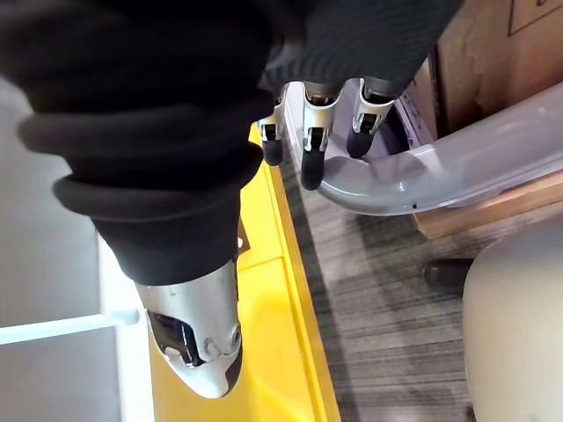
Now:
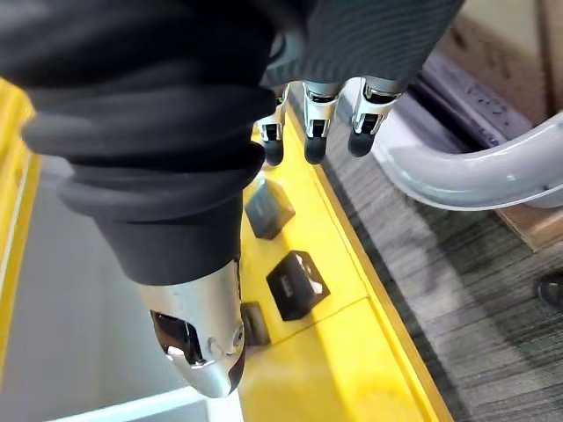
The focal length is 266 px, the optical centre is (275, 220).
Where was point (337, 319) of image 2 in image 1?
[251, 272]
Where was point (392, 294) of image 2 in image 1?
[307, 255]
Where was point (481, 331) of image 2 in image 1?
[370, 296]
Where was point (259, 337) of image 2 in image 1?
hidden
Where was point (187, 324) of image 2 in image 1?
on the gripper
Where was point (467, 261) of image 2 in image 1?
[375, 237]
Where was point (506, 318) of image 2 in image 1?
[392, 289]
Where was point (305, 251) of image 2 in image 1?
hidden
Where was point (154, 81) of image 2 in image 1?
on the gripper
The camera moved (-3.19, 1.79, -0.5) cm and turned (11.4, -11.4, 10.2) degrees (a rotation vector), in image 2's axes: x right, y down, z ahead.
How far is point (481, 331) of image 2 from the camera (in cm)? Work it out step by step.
In image 1: (370, 296)
Lens distortion: small
With the camera's turn undone = (370, 296) rotated by (-11.4, 11.4, -10.2) degrees = (466, 342)
Parallax in x = 466 - 481 = -15 px
Pixels from centre = 466 - 275 = 191 px
Depth = (focal length × move right - pixels from centre × move ahead) / parallax = (266 × (-3.19) - 191 × (-0.5)) / (-15) = (-848.54 - (-95.5)) / (-15) = -753.04 / (-15) = 50.2 cm
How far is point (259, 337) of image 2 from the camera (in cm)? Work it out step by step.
In image 1: hidden, so can't triangulate
Depth ≈ 61.4 cm
